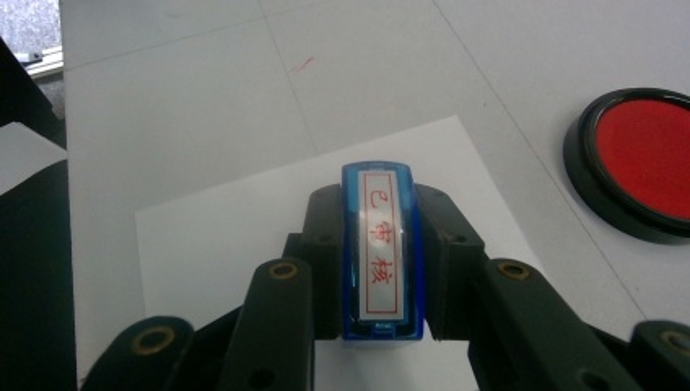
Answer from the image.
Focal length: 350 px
Question: Camera distance of the blue stamp at <379, 269>? Roughly is fine. Spell it out.
Answer: seventy-nine millimetres

Question: Is it the spot at pixel <547, 96> or the white paper sheet at <220, 245> that's closer to the camera?
Answer: the white paper sheet at <220, 245>

Question: Checking: how far is the spot at pixel <567, 74> from my camera right now? Roughly is fine. Spell it out.
Answer: one hundred seventy-five millimetres

Question: Between the spot at pixel <345, 51> and the spot at pixel <466, 194>, which is at greater depth?
Answer: the spot at pixel <345, 51>

